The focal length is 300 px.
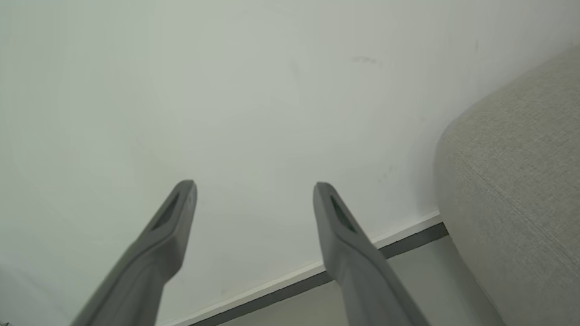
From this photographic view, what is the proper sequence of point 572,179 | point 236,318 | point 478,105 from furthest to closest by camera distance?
point 236,318, point 478,105, point 572,179

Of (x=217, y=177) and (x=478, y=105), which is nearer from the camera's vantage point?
(x=478, y=105)

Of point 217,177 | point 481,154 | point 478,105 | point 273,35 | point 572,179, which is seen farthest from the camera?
point 217,177

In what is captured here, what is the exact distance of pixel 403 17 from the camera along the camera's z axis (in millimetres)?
482

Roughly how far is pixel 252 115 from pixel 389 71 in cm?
24.4

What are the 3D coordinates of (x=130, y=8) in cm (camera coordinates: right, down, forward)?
(-25.7, -25.0, 45.9)

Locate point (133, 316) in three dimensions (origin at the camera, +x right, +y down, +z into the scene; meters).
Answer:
(-0.034, 0.033, 0.060)

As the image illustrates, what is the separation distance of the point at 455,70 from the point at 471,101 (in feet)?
0.218

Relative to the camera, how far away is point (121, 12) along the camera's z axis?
46.1 centimetres

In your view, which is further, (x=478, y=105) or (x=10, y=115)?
(x=10, y=115)

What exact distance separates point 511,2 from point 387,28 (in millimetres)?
187

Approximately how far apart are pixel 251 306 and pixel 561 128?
0.737 metres

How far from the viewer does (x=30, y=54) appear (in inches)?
18.98

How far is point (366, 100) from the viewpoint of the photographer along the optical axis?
0.542 meters

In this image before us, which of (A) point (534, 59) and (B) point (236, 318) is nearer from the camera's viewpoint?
(A) point (534, 59)

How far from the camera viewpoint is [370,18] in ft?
1.581

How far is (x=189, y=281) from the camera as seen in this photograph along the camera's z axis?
747 mm

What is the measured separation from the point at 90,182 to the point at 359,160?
567 millimetres

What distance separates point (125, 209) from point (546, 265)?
697 millimetres

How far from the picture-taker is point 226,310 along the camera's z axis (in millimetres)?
784

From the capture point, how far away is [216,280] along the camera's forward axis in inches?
29.44

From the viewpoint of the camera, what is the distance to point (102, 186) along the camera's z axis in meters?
0.610

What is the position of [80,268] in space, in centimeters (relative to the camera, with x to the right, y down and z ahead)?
(-55.5, 28.1, 72.6)
